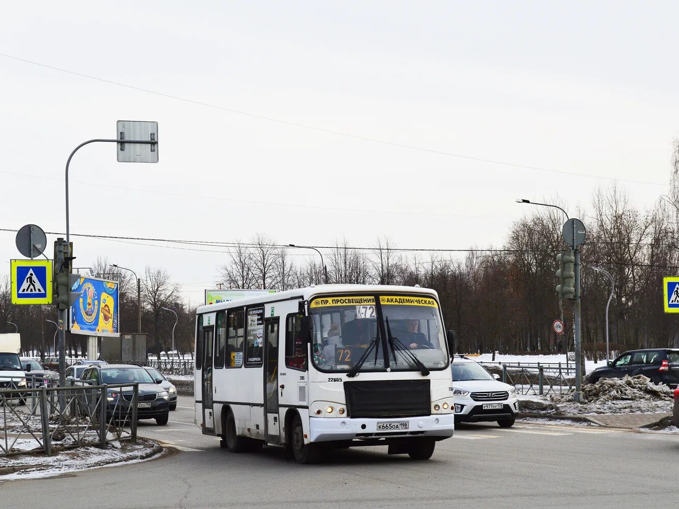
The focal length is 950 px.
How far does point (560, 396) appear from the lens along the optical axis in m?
27.8

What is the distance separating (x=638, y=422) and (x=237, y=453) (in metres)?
9.97

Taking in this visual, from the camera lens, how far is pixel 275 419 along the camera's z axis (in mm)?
15045

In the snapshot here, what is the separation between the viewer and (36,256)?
804 inches

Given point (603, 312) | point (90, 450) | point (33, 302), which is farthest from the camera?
point (603, 312)

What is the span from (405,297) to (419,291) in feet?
1.00

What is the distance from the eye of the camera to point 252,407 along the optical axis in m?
16.1

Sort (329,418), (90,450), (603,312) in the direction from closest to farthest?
(329,418), (90,450), (603,312)

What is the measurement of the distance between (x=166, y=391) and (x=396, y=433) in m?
13.2

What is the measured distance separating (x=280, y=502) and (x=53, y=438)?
7.27 metres

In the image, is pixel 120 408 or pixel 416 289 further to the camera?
pixel 120 408

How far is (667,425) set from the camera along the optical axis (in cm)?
2068

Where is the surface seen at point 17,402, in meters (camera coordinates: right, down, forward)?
(-4.98, 2.28, 14.69)

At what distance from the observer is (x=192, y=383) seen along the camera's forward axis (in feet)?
174

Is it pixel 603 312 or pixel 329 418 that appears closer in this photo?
pixel 329 418

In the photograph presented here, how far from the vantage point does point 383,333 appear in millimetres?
14140

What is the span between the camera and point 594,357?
68436mm

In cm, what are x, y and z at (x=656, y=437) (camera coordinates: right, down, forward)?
(617, 356, 1858)

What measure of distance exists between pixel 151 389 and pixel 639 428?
12326 mm

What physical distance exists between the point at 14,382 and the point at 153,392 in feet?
37.2

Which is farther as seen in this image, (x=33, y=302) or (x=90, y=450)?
(x=33, y=302)

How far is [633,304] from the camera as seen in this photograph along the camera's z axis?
234 feet

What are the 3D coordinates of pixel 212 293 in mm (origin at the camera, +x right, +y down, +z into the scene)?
(-7669, 2366, 57270)
